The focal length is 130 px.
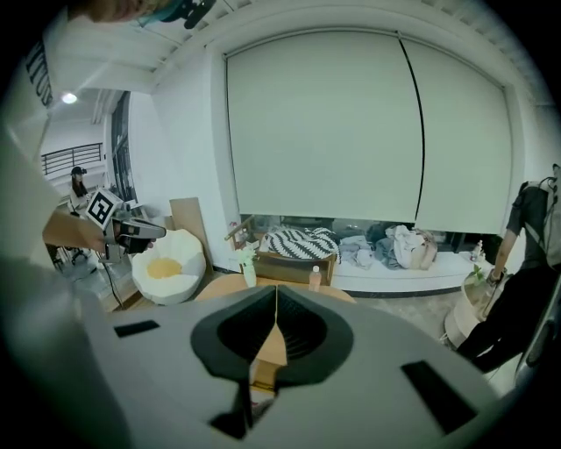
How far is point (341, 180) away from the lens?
100.8 centimetres

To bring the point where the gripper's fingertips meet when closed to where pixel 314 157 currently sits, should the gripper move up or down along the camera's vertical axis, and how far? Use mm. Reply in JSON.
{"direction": "up", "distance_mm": 581}

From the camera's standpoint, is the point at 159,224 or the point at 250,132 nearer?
the point at 250,132

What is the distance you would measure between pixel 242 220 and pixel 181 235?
0.818m

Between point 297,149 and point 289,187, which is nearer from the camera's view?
point 297,149

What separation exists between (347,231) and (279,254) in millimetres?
947

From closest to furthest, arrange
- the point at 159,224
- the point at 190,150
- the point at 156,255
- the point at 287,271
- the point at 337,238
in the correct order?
the point at 337,238 → the point at 287,271 → the point at 190,150 → the point at 156,255 → the point at 159,224

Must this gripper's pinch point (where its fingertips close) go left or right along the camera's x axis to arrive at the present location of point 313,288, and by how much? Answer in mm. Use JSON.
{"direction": "right", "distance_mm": 209}

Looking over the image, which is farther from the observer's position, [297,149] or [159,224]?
[159,224]

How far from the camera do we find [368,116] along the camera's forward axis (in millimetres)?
749

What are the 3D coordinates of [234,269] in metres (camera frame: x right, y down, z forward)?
(-0.536, 0.590, 1.524)

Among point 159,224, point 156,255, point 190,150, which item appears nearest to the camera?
point 190,150

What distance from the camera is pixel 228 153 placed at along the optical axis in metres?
1.208

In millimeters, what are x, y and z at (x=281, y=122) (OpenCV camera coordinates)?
(29, -848, 981)

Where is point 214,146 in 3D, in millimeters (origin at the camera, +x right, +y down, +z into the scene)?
(-583, -679, 1048)

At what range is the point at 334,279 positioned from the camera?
44.59 inches

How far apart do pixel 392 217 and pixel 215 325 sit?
1.387 m

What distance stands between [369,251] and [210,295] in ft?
4.451

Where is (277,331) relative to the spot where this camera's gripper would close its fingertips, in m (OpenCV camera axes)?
(0.002, 0.505, 0.449)

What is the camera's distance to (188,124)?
102.9 centimetres

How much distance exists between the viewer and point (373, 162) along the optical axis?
87.2 centimetres

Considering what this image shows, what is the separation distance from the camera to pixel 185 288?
1063 millimetres

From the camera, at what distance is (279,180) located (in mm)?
1182

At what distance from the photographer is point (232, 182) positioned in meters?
1.317

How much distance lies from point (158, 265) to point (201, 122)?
158.0 cm

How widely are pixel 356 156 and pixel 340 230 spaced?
0.790 m

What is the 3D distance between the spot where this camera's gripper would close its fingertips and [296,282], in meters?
0.863
